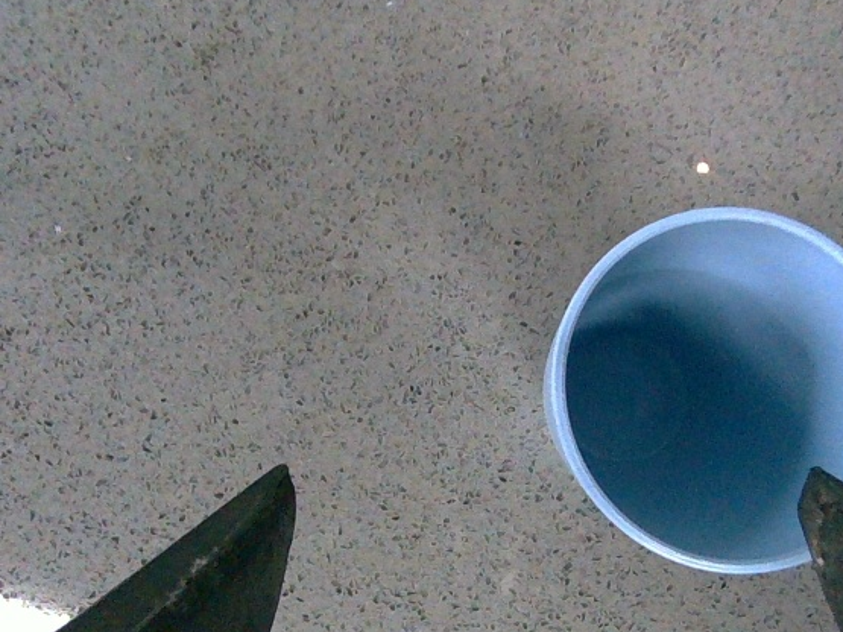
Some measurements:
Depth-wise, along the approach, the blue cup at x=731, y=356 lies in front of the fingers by 92 mm.
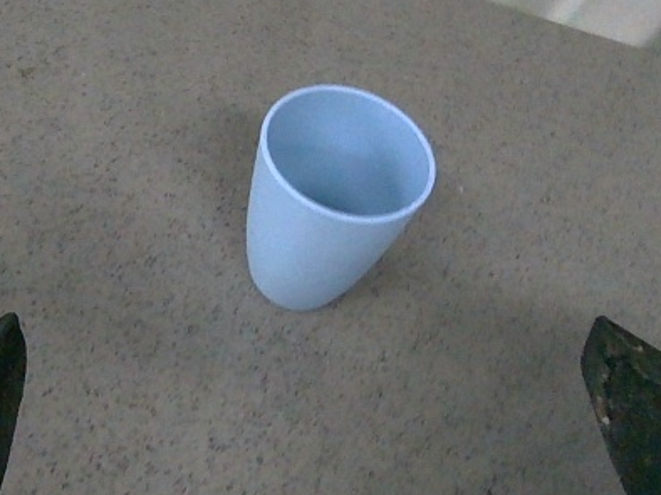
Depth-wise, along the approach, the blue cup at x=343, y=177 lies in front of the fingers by 232 mm.
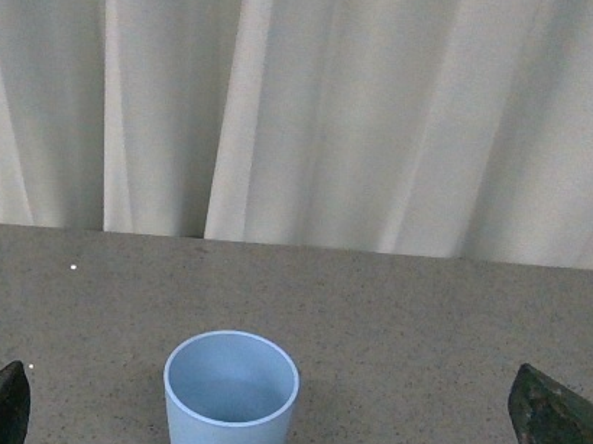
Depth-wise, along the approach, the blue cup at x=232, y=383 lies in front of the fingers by 216 mm.
